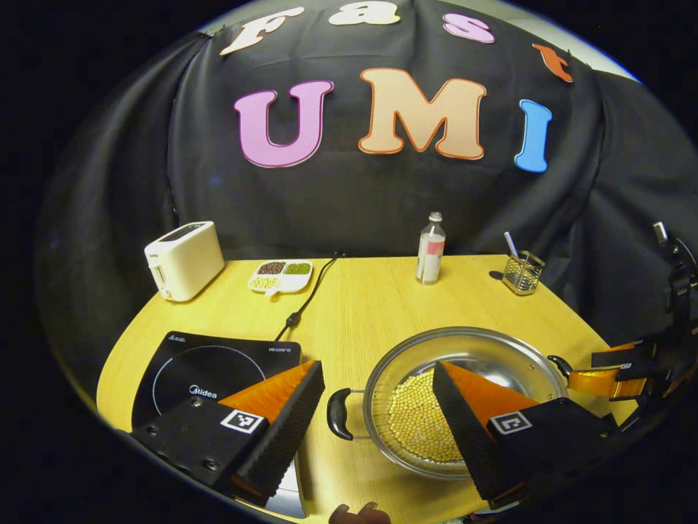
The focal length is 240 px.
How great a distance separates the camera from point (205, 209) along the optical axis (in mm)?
676

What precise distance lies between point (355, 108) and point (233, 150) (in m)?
0.384

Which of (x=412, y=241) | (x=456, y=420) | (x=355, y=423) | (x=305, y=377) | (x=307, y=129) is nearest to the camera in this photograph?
(x=456, y=420)

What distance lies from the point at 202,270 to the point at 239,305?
6.78 inches

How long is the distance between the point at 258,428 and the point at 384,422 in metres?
0.208

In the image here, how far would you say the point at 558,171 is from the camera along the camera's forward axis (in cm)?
44.5

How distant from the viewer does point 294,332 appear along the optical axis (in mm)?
402

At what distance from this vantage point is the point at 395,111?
45.9cm

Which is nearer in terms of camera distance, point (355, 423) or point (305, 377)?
point (305, 377)

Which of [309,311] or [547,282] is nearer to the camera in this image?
[309,311]

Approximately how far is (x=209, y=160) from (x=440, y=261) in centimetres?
77.4

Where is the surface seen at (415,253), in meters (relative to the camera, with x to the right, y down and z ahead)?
(0.197, -0.029, 0.670)

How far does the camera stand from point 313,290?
52.5 centimetres

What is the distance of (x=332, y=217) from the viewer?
0.647 m

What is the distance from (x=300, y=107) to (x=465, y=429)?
724 millimetres

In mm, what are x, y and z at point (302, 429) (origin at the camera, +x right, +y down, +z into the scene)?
(-29, 100, 91)

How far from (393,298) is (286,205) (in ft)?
1.395

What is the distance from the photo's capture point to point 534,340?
31.5cm

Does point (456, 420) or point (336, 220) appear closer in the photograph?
point (456, 420)

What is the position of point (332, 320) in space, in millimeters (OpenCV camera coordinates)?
(-33, 126, 430)

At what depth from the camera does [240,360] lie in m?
0.282

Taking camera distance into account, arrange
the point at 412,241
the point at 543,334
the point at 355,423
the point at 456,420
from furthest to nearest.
the point at 412,241 → the point at 543,334 → the point at 355,423 → the point at 456,420

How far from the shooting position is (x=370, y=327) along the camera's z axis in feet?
1.342
